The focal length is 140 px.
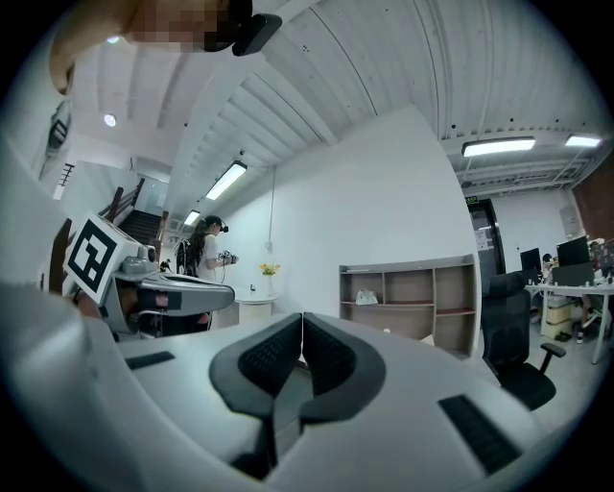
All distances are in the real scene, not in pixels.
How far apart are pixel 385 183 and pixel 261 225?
1.662 metres

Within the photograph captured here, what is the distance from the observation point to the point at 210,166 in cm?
204.1

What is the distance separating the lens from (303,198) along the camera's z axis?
1627 millimetres

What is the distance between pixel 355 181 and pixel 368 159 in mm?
261

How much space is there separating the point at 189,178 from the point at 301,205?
2.444m

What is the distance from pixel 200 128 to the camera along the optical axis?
3.857ft

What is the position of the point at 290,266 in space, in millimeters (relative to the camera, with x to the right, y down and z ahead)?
(-174, 252, 1560)

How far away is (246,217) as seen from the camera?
242.5 centimetres

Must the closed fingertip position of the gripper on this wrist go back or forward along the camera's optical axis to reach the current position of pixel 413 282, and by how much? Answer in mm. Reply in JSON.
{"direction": "forward", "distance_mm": 724}

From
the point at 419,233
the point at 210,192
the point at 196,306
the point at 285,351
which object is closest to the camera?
the point at 285,351

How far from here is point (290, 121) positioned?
143.2 centimetres

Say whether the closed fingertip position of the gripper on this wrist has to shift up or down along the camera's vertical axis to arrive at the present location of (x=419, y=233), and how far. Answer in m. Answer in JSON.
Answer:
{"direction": "up", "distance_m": 0.127}

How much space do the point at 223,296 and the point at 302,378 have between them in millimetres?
1416

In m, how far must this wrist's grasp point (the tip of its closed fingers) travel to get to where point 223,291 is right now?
0.100

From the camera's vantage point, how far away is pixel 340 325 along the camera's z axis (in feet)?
0.283

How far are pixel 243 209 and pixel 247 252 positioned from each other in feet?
3.053

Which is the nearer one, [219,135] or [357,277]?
[357,277]

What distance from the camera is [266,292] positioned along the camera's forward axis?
4.555 ft

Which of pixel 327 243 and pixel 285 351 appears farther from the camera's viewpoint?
pixel 327 243

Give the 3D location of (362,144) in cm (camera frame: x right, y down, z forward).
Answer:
(57.4, -101.3, 126.4)

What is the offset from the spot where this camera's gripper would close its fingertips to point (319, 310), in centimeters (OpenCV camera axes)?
(13.1, 55.3, 112.7)

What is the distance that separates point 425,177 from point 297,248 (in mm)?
1328

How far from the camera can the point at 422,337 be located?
705 mm

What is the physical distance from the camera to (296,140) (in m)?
1.714

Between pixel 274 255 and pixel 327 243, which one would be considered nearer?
pixel 327 243

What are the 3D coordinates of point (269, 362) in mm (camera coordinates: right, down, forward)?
(-21, 67, 66)

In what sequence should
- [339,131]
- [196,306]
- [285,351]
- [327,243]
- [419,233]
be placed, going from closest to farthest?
[285,351] < [196,306] < [419,233] < [327,243] < [339,131]
